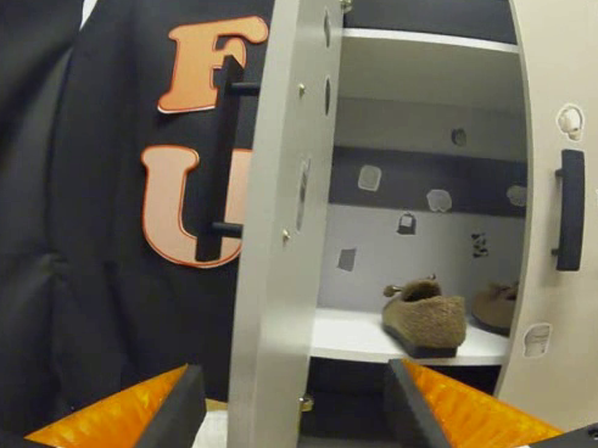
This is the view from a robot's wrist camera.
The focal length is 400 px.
Query: For pixel (562, 246) and pixel (144, 415), whose distance to the camera is larger?
A) pixel (144, 415)
B) pixel (562, 246)
Result: B)
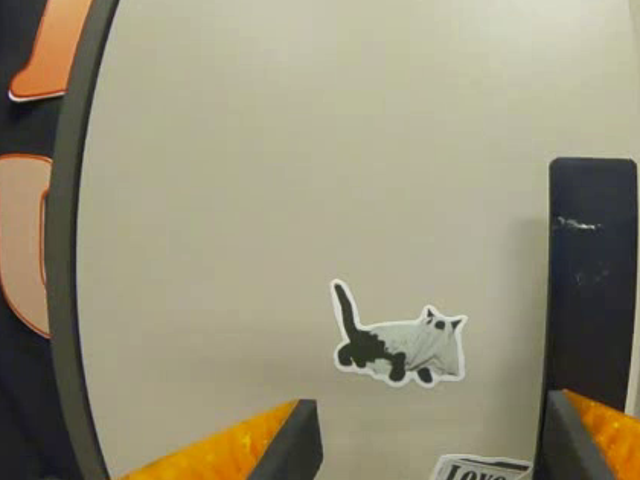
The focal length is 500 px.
Query: For pixel (221, 35) and pixel (560, 454), whose distance to the camera is larger?
A) pixel (221, 35)
B) pixel (560, 454)
Result: A)
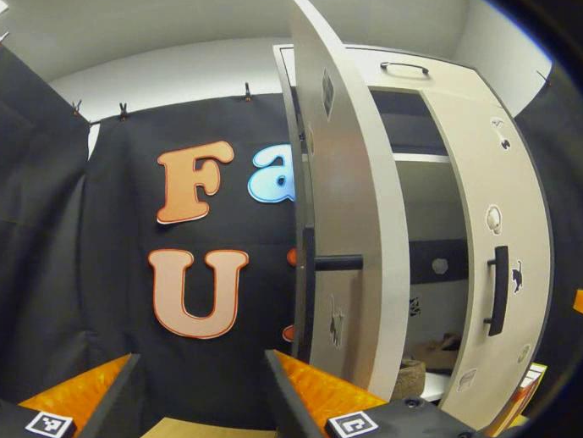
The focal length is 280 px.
Query: For pixel (81, 401) and pixel (268, 267), whose distance to the camera is larger?
A) pixel (268, 267)
B) pixel (81, 401)
Result: A)
